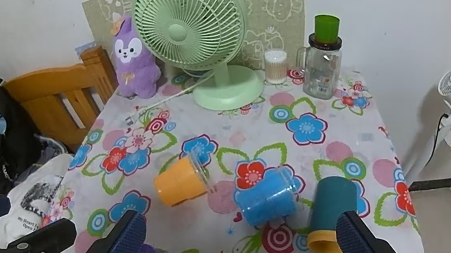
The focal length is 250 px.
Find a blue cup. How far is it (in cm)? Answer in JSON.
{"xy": [269, 197], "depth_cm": 33.3}
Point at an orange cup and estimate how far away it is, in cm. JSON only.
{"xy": [181, 181], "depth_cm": 37.0}
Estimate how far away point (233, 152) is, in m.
0.473
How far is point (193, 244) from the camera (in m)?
0.356
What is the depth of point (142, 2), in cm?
36.0
